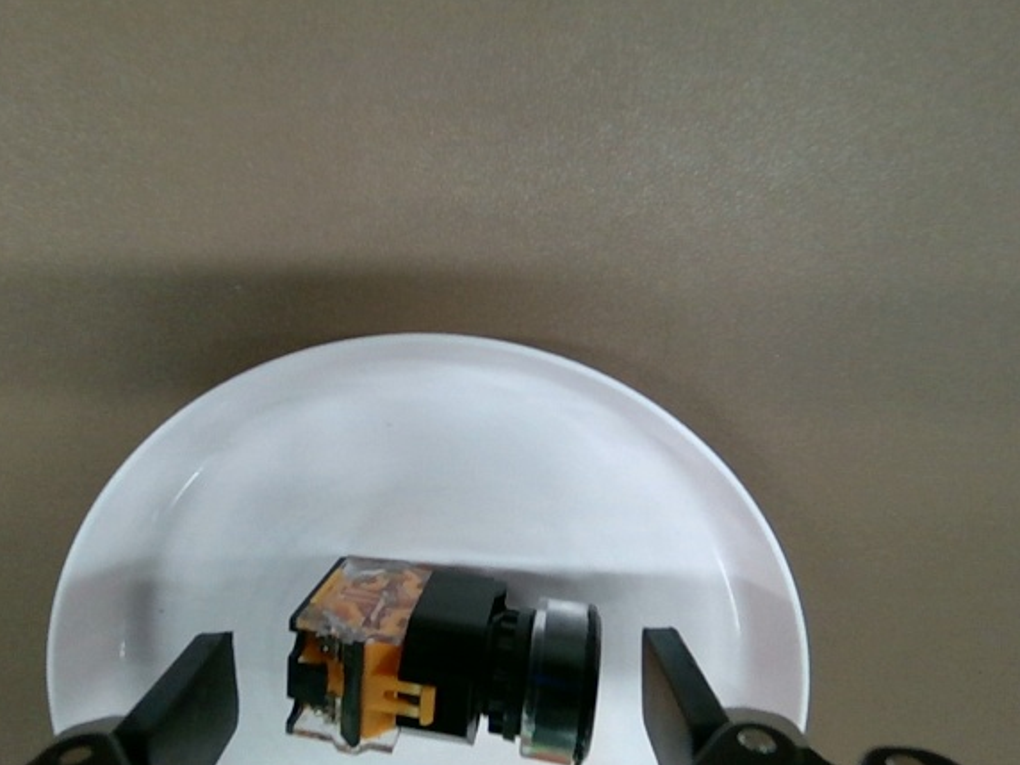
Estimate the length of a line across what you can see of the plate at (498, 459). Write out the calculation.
True size ≈ 17.2 cm
Edges: (59, 583), (785, 566)
Apparent size = sqrt((785 - 59)^2 + (583 - 566)^2) = 726 px
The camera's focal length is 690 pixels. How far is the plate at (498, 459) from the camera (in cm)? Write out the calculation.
Distance = focal length * true size / apparent size = 690 * 17.2 / 726 = 16.3 cm
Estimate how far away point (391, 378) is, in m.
0.163
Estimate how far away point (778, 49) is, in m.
0.155
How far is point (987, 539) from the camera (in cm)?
17.8
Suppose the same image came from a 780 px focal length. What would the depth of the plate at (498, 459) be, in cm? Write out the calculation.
Distance = focal length * true size / apparent size = 780 * 17.2 / 726 = 18.5 cm
